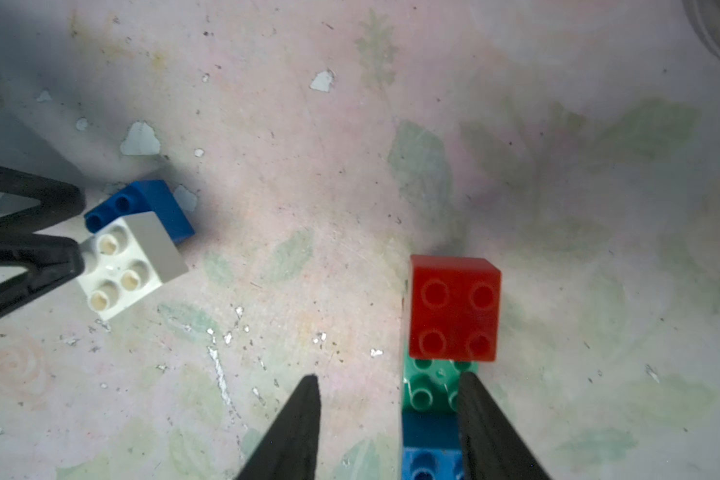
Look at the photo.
**Question:** my fingertips and the white square lego brick at (132, 259), less than 70mm apart? Answer yes or no.
**Answer:** no

**Question:** How far apart sideways are the gripper tips and the blue brick at (145, 195), and in what direction in mm? Roughly is fine. Digits only. Positive means right.
**Answer:** -114

**Question:** Say how far the tool tip is from the green brick at (430, 377). Measure in mm. Roughly is fine. Digits only.
**Answer:** 51

**Question:** Tell me how much farther the gripper must advance to line up with the blue brick at (145, 195). Measure in mm. Roughly is fine. Digits only.
**Answer:** 79

